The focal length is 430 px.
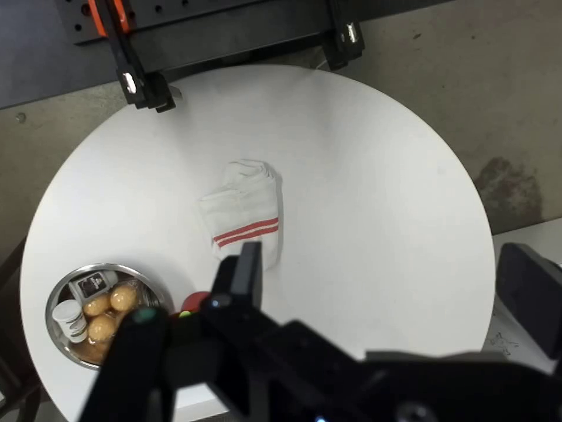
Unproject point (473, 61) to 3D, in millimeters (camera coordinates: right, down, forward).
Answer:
(667, -518, 1462)

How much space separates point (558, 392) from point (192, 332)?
81 millimetres

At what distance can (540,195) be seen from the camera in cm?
160.3

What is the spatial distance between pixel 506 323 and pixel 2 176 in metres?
1.76

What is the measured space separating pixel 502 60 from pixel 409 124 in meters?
0.97

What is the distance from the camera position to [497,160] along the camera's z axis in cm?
155.9

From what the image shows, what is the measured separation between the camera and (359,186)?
77.7 cm

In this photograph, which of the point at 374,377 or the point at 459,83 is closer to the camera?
the point at 374,377

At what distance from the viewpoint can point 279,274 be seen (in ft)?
2.66

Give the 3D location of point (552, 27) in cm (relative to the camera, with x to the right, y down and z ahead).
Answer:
(93.5, -63.3, 144.8)

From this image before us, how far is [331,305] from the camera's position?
0.83m

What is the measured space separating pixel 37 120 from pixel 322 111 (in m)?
1.19

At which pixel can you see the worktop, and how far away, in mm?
(377, 193), 782 mm

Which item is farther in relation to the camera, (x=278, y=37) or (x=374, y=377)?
(x=278, y=37)

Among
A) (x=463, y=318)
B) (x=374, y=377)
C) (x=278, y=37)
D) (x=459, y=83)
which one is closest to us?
(x=374, y=377)

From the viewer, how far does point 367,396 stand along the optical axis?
76mm

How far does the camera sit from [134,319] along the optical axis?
0.346ft

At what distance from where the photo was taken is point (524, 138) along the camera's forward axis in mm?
1542
